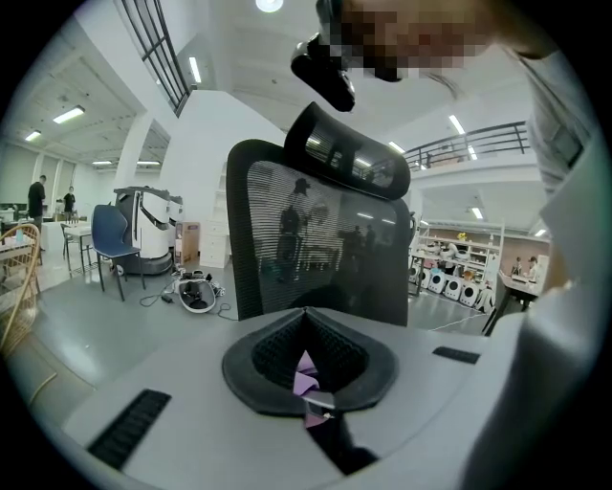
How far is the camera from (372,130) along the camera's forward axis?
459.1 centimetres

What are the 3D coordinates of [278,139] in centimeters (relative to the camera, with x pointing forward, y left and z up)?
(252.7, 53.0, 205.7)

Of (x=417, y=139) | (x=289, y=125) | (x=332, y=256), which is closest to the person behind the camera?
(x=332, y=256)

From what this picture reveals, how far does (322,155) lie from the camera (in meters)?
0.269

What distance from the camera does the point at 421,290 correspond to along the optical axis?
2.281 metres

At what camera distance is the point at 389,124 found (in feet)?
13.041

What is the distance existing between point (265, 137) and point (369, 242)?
10.070 ft

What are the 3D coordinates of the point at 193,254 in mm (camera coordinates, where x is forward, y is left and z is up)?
(2060, 1871, -221)

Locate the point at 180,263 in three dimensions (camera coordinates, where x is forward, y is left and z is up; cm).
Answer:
(171.3, 183.6, -33.5)

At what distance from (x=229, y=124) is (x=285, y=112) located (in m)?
4.324

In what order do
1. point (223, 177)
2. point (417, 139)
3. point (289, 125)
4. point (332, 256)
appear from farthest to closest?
point (289, 125)
point (417, 139)
point (223, 177)
point (332, 256)

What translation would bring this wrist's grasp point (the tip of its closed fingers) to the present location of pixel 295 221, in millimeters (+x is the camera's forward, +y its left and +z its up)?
(148, 24, 89)

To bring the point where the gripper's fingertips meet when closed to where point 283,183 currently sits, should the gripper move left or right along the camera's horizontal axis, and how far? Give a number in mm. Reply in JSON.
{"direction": "left", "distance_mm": 47}

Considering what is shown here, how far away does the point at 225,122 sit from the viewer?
2.086 m

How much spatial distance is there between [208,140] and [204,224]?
1.572 metres

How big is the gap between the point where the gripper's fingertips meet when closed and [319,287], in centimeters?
16.3

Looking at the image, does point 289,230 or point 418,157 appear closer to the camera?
point 289,230

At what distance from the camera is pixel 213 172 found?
2.123m

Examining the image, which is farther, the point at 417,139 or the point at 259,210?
the point at 417,139

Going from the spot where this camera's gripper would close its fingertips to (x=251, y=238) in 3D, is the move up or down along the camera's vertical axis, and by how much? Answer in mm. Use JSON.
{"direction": "up", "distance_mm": 57}

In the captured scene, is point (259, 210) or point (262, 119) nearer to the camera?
point (259, 210)

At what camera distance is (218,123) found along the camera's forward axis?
6.691ft

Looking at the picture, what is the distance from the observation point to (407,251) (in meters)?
0.369

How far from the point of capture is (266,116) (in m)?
5.164

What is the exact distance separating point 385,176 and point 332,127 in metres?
0.184

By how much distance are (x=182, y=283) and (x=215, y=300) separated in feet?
1.144

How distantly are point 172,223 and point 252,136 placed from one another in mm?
2100
